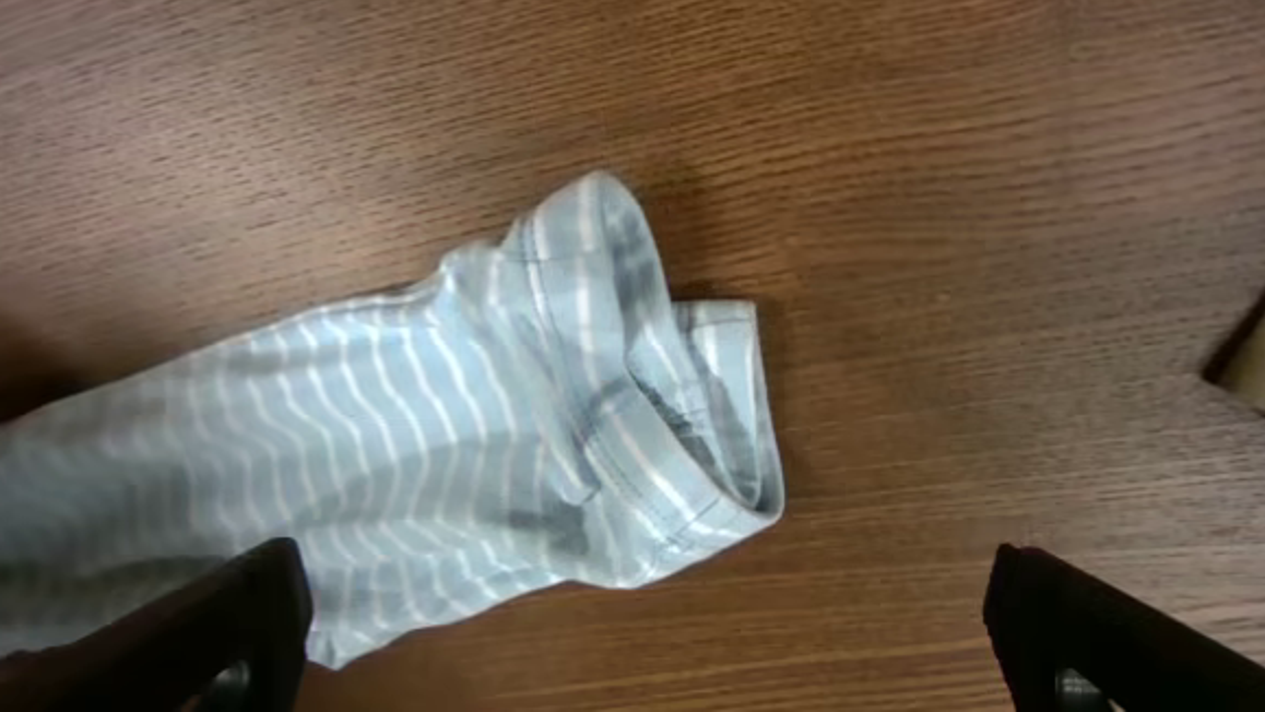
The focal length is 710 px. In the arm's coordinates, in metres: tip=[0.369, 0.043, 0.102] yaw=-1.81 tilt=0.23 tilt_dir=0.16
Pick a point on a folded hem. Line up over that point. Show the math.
Folded hem: at (625, 383)
Spot straight below the gripper: (698, 364)
Gap right in the picture ~ -0.020 m
Gap up in the picture ~ -0.005 m
Picture right, in the arm's axes = (cos(yaw), sin(yaw)) = (cos(-1.81), sin(-1.81)) = (-0.237, -0.972)
Picture up, in the arm's axes = (-sin(yaw), cos(yaw)) = (0.972, -0.237)
Move = gap right * picture right + gap up * picture up = -0.020 * (-0.237, -0.972) + (-0.005) * (0.972, -0.237) = (0.000, 0.021) m
Target = tip + move = (0.369, 0.043) + (0.000, 0.021) = (0.369, 0.064) m
Length of the move = sqrt(0.000**2 + 0.021**2) = 0.021 m
Already lined up (within 0.02 m)? 0.021 >= 0.02, so no
